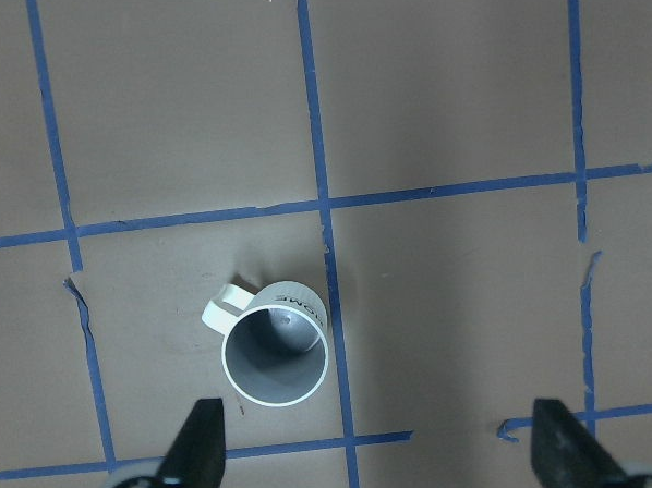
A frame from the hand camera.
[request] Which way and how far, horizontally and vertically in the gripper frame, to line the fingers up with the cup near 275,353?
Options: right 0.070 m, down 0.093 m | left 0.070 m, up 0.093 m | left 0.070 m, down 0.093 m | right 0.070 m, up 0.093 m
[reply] left 0.070 m, down 0.093 m
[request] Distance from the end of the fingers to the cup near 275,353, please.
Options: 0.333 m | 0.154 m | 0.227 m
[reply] 0.333 m
